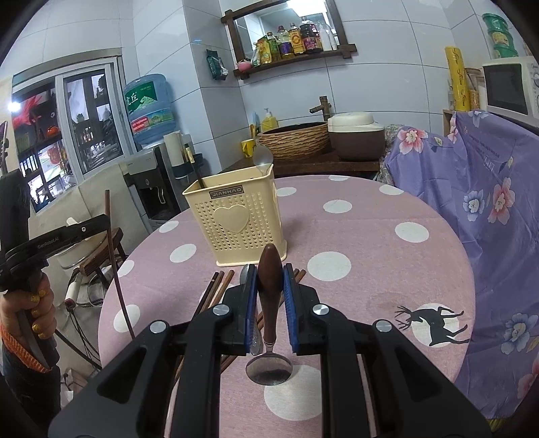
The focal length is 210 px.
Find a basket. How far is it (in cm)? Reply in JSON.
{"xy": [236, 222], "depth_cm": 32.0}
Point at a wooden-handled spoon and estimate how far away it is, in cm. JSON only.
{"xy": [270, 286], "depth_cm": 10.6}
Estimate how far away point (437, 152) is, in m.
0.561
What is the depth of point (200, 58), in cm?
83.6
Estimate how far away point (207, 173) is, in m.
1.150
